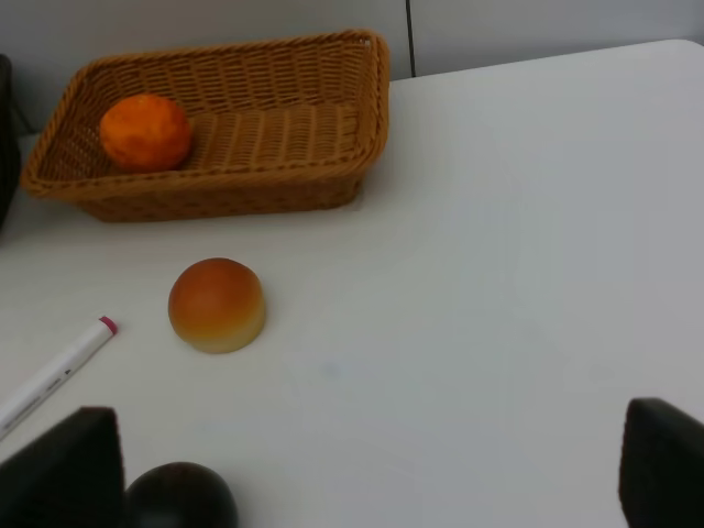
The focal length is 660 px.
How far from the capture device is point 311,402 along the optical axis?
0.427 meters

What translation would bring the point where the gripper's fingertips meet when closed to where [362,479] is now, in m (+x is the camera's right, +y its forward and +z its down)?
(0.003, 0.268, 0.092)

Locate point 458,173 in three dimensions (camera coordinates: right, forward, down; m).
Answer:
(0.090, 0.551, -0.079)

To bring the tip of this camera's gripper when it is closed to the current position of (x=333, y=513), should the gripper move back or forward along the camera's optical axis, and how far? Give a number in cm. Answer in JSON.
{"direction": "forward", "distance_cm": 25.7}

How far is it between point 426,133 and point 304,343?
24.0 centimetres

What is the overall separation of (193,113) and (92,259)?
0.188 meters

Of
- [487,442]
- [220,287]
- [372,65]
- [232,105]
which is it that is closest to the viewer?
[487,442]

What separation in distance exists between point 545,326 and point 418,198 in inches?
6.11

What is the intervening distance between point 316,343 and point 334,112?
0.264 m

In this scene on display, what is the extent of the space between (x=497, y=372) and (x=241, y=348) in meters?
0.175

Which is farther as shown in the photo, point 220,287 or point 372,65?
point 372,65

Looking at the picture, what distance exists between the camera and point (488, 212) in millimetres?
515

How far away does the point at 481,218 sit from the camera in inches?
20.18

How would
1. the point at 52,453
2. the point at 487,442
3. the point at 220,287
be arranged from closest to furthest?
1. the point at 52,453
2. the point at 487,442
3. the point at 220,287

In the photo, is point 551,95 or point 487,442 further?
point 551,95

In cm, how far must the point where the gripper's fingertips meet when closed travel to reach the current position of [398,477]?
28.1

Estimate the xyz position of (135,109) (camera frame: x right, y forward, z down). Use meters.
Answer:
(-0.177, 0.554, -0.132)

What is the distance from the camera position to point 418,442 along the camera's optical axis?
0.397 m

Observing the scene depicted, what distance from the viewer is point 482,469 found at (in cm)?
38.0

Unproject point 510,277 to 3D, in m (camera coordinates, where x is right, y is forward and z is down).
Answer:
(0.114, 0.469, 0.007)

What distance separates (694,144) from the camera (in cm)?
53.0

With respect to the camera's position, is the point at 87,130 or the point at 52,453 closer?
the point at 52,453

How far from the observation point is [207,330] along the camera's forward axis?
439 millimetres

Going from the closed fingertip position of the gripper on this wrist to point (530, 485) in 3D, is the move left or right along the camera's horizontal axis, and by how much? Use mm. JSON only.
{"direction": "right", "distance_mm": 96}

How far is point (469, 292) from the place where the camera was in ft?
1.531

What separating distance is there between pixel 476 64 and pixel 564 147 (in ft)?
0.552

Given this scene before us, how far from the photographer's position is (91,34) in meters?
0.626
